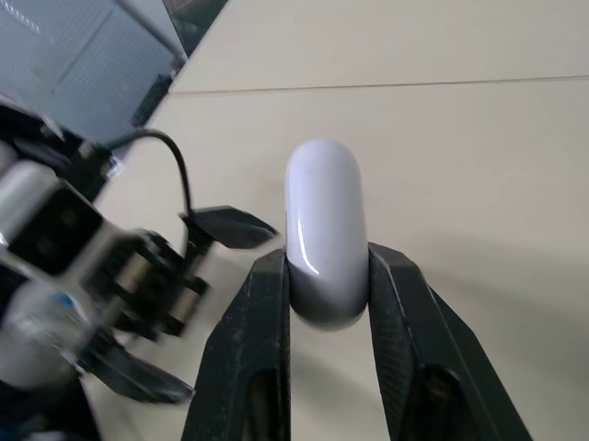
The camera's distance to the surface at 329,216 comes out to nine centimetres.
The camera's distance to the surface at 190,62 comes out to seventy-one centimetres.
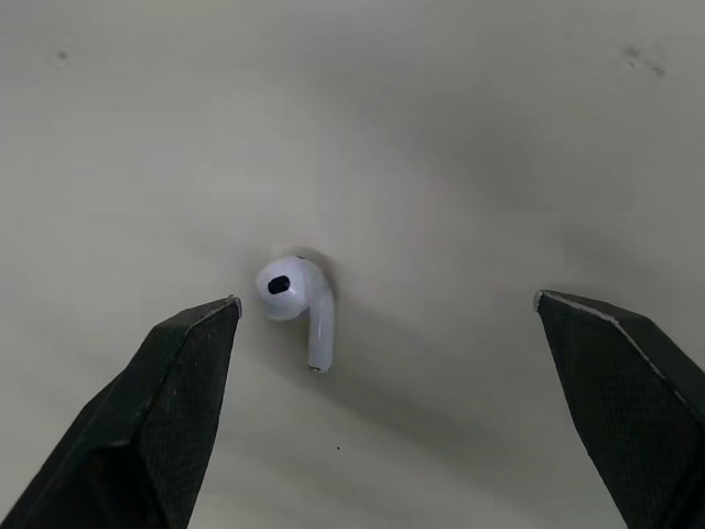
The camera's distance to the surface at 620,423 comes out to seven centimetres.
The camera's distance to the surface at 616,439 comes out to seven centimetres.
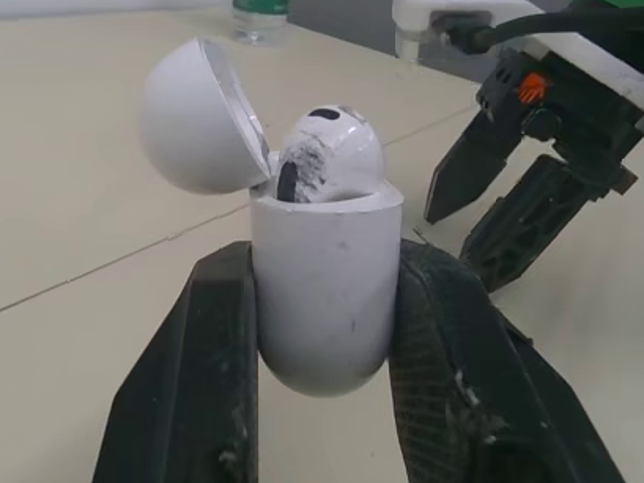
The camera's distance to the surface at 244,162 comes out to eight centimetres.
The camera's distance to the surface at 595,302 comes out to thirty centimetres.
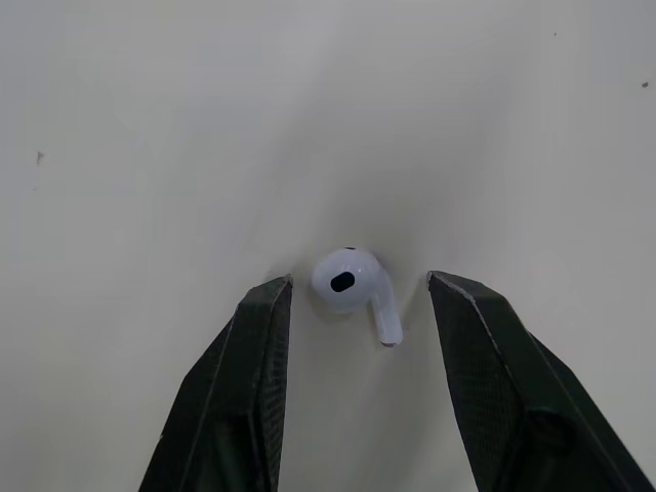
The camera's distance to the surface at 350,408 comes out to eleven centimetres.
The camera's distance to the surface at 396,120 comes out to ten centimetres.
